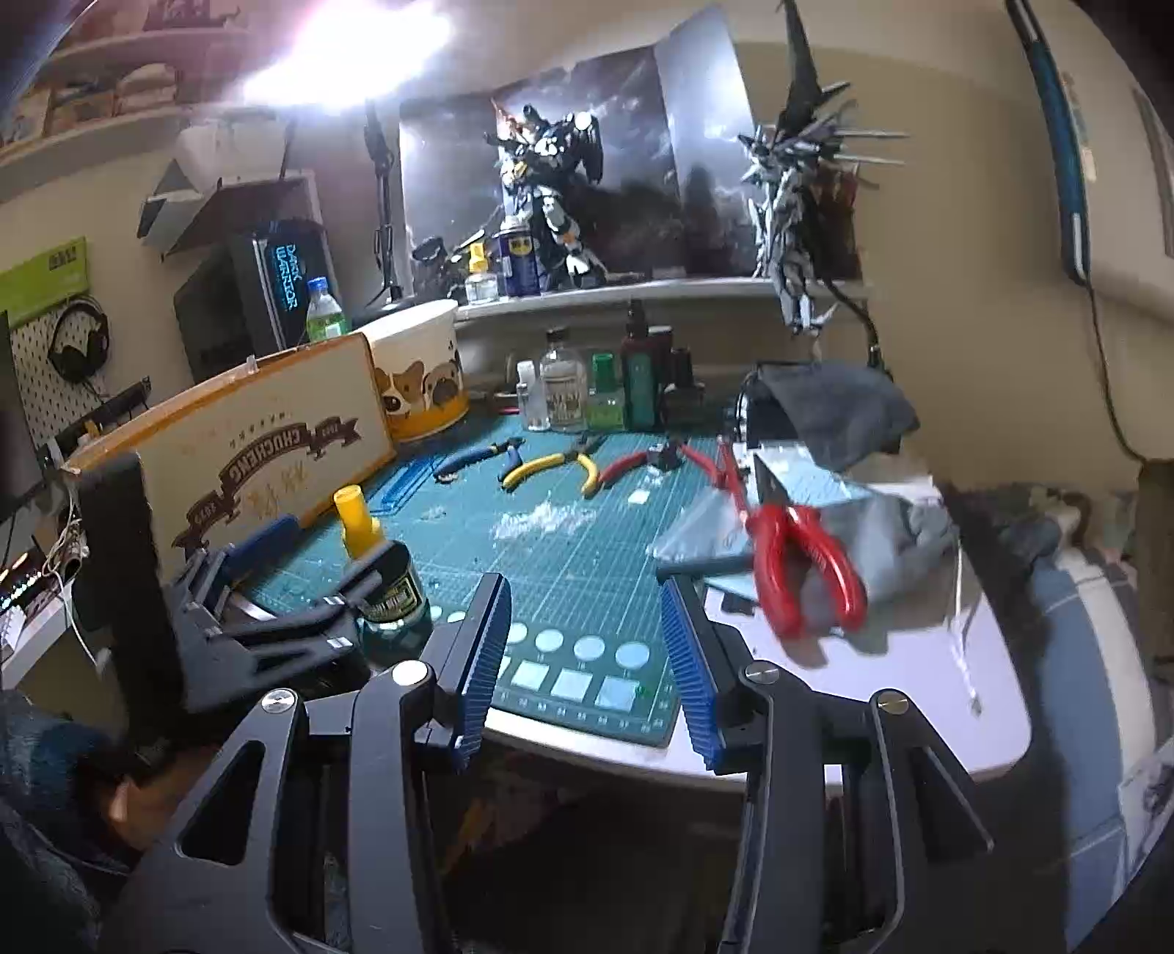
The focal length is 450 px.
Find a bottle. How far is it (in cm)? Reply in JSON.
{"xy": [560, 369], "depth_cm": 46.8}
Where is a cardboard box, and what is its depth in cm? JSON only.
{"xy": [246, 448], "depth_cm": 31.2}
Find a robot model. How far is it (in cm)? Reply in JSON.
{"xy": [540, 153], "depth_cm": 45.2}
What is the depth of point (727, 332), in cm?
55.4
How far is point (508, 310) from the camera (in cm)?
55.0
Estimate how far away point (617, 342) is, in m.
0.61
